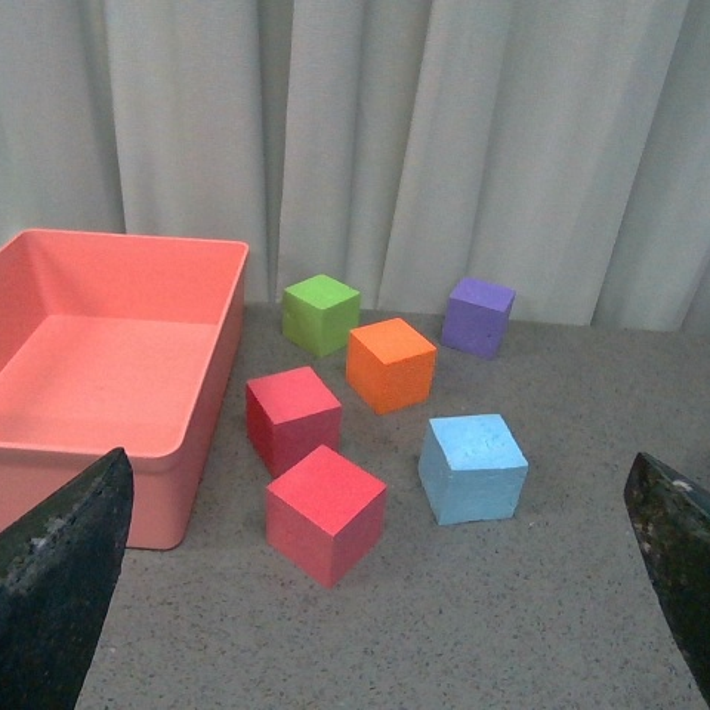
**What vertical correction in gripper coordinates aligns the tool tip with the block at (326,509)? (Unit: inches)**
You'd move 8 in down.

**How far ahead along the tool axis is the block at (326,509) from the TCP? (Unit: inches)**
The block at (326,509): 8 in.

